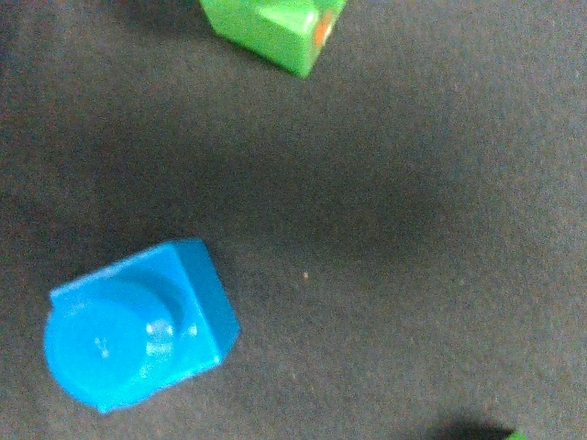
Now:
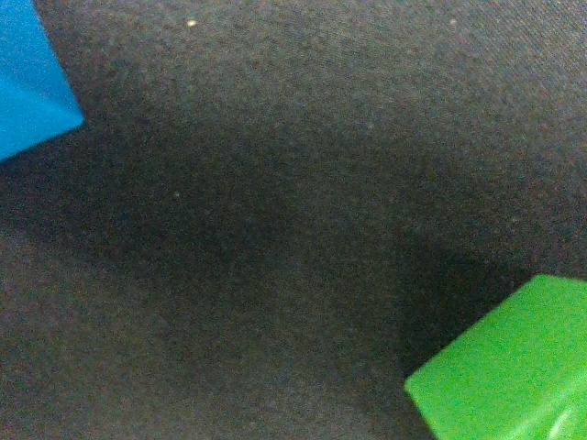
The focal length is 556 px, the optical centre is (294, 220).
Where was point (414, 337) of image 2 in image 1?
out of view
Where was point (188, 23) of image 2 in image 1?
[304, 275]
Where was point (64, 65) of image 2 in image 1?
[229, 297]
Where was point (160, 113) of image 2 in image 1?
[286, 328]
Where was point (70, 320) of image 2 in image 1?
out of view
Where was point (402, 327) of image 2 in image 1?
out of view
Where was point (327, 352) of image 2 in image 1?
out of view
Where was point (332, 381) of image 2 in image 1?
out of view
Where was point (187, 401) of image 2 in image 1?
out of view
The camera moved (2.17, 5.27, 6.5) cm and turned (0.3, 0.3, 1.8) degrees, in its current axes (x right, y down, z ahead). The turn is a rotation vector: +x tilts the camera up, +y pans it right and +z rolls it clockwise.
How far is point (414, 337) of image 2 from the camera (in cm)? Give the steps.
In image 1: out of view, so can't triangulate
Depth: about 10.1 cm
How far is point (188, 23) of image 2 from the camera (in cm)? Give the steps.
In image 1: (304, 275)
Lens distortion: small
Corrected for the turn = (304, 275) rotated by (-0.3, -0.3, -1.8) degrees = (303, 278)
Shift in y = 278 - 23 = 255 px
Pixels from centre = 278 - 220 = 58 px
Depth = (focal length * move down - pixels from centre * move ahead) / shift = (556 * 5.27 - 58 * 6.5) / 255 = (2930.12 - 377) / 255 = 2553.12 / 255 = 10.0 cm
